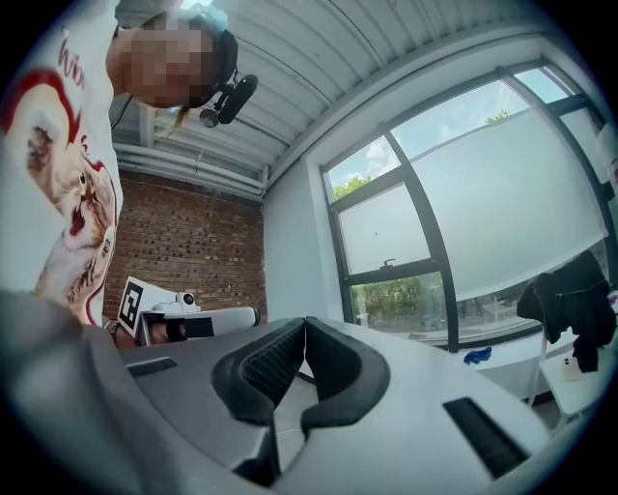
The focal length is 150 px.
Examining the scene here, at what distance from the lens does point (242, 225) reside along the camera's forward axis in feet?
6.90

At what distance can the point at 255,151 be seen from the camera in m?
1.83

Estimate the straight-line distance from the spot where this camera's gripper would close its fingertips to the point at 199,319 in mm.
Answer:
104

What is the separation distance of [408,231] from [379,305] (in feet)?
2.41

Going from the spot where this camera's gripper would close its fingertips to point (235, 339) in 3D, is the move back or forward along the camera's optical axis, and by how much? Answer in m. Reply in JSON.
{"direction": "back", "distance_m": 0.039}

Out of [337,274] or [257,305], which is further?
[257,305]

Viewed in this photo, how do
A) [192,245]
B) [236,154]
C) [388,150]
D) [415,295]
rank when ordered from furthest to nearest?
1. [236,154]
2. [192,245]
3. [388,150]
4. [415,295]

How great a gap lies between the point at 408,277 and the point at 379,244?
1.321 feet

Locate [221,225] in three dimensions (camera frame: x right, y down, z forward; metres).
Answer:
(-1.186, -0.249, 1.871)

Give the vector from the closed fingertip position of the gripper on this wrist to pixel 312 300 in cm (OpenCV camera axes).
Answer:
(6.8, 50.3, 126.3)

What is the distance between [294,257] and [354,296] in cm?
78.8

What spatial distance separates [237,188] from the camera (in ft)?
6.38

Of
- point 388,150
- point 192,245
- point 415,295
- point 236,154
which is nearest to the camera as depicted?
point 415,295

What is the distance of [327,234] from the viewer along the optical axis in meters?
1.56

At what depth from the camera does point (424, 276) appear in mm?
1002

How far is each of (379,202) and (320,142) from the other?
1.04 m

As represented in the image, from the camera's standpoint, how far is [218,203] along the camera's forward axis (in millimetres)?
1910

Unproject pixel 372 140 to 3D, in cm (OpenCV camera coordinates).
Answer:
(78.1, -121.5, 142.4)

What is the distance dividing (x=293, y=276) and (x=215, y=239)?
3.770 ft

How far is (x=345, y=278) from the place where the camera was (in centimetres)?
145.2

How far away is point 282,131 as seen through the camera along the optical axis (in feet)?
5.40

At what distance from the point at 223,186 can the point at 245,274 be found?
1304 mm

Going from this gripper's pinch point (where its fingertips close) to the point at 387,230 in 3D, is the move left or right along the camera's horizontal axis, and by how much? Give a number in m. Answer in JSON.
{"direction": "right", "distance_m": 0.766}

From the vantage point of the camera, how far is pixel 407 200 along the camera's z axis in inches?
44.77

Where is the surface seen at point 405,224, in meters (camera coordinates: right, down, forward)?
(0.873, -0.165, 1.135)

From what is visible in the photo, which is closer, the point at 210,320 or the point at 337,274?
the point at 210,320
